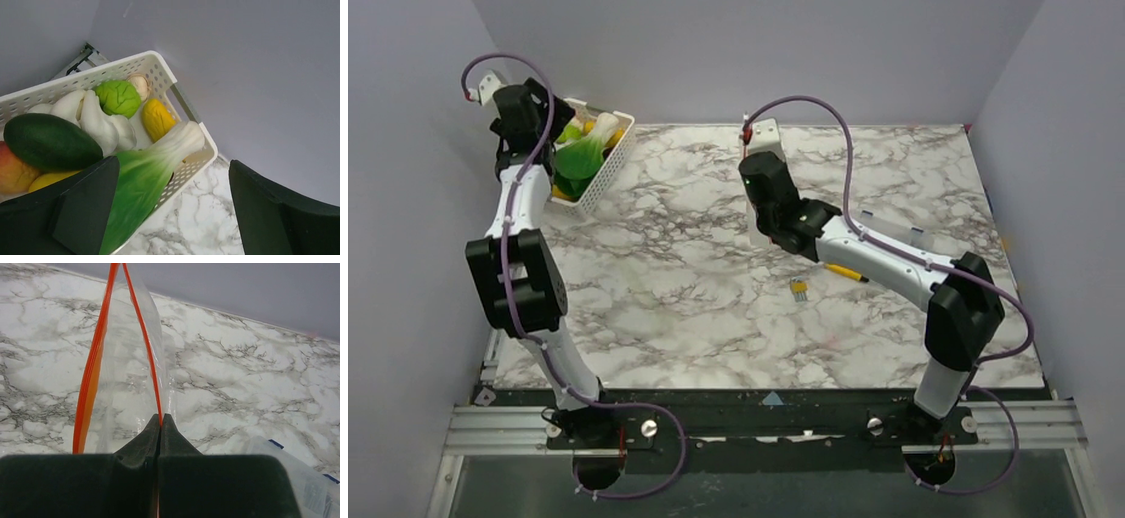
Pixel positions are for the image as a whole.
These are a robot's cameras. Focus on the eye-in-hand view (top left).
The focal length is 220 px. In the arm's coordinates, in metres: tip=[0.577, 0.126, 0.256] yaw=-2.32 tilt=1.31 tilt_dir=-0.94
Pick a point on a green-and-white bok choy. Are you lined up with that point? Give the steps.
Green-and-white bok choy: at (146, 169)
Where the gripper would land, going straight down: (120, 185)
Gap right in the image ≈ 0.032 m
Gap up in the image ≈ 0.023 m
Image right, in the arm's axes = (cos(yaw), sin(yaw)) = (cos(-2.32), sin(-2.32)) = (-0.681, -0.732)
Image up, in the arm's axes = (-sin(yaw), cos(yaw)) = (0.732, -0.681)
Move = gap right × image right + gap up × image up = 0.032 × (-0.681, -0.732) + 0.023 × (0.732, -0.681) = (-0.005, -0.039) m
Target = tip + move = (0.577, 0.126) + (-0.005, -0.039) = (0.572, 0.087) m
Length of the move = √((-0.005)² + (-0.039)²) = 0.039 m
Lined up (within 0.02 m)? 0.039 ≥ 0.02, so no
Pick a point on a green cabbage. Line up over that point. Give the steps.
Green cabbage: at (117, 97)
Where the gripper would land, going straight down: (120, 185)
Gap right in the image ≈ 0.003 m
Gap up in the image ≈ 0.136 m
Image right, in the arm's axes = (cos(yaw), sin(yaw)) = (cos(-2.32), sin(-2.32)) = (-0.681, -0.732)
Image up, in the arm's axes = (-sin(yaw), cos(yaw)) = (0.732, -0.681)
Move = gap right × image right + gap up × image up = 0.003 × (-0.681, -0.732) + 0.136 × (0.732, -0.681) = (0.098, -0.095) m
Target = tip + move = (0.577, 0.126) + (0.098, -0.095) = (0.675, 0.031) m
Length of the move = √(0.098² + (-0.095)²) = 0.136 m
Lined up before the move (within 0.02 m)? 0.136 ≥ 0.02, so no
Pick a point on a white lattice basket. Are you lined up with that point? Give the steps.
White lattice basket: at (186, 110)
Where the gripper would land, going straight down: (120, 185)
Gap right in the image ≈ 0.121 m
Gap up in the image ≈ 0.146 m
Image right, in the arm's axes = (cos(yaw), sin(yaw)) = (cos(-2.32), sin(-2.32)) = (-0.681, -0.732)
Image up, in the arm's axes = (-sin(yaw), cos(yaw)) = (0.732, -0.681)
Move = gap right × image right + gap up × image up = 0.121 × (-0.681, -0.732) + 0.146 × (0.732, -0.681) = (0.024, -0.188) m
Target = tip + move = (0.577, 0.126) + (0.024, -0.188) = (0.601, -0.062) m
Length of the move = √(0.024² + (-0.188)²) = 0.190 m
Lined up (within 0.02 m)? 0.190 ≥ 0.02, so no
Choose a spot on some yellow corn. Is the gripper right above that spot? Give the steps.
Yellow corn: at (157, 118)
Where the gripper would land, going straight down: (120, 185)
Gap right in the image ≈ 0.083 m
Gap up in the image ≈ 0.133 m
Image right, in the arm's axes = (cos(yaw), sin(yaw)) = (cos(-2.32), sin(-2.32)) = (-0.681, -0.732)
Image up, in the arm's axes = (-sin(yaw), cos(yaw)) = (0.732, -0.681)
Move = gap right × image right + gap up × image up = 0.083 × (-0.681, -0.732) + 0.133 × (0.732, -0.681) = (0.041, -0.151) m
Target = tip + move = (0.577, 0.126) + (0.041, -0.151) = (0.618, -0.025) m
Length of the move = √(0.041² + (-0.151)²) = 0.156 m
Lined up (within 0.02 m)? 0.156 ≥ 0.02, so no
